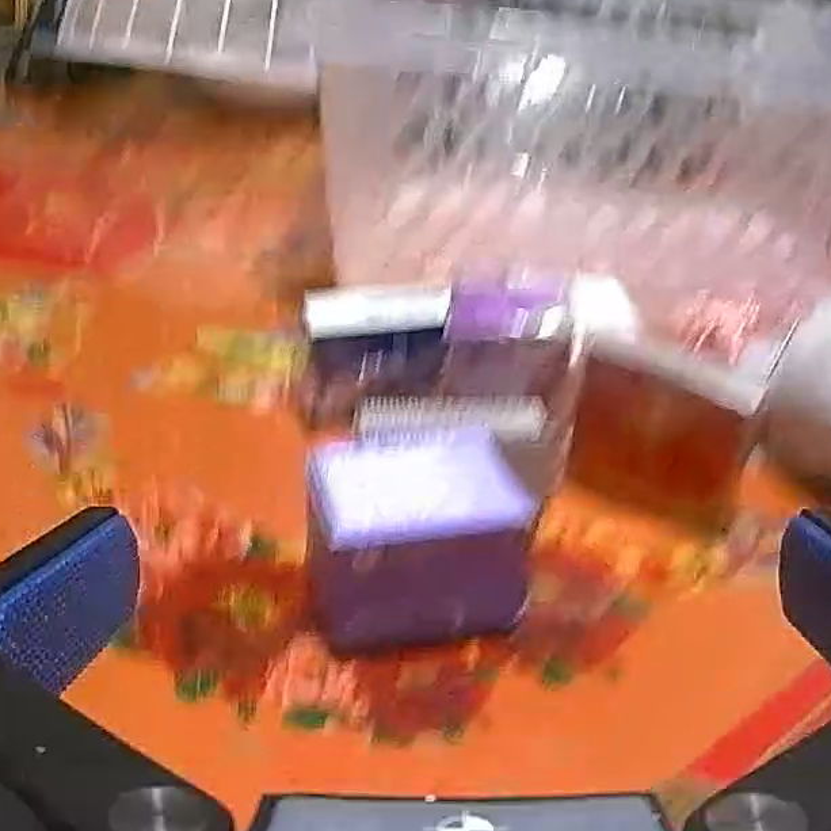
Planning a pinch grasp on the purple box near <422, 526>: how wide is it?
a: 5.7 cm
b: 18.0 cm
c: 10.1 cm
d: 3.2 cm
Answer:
a
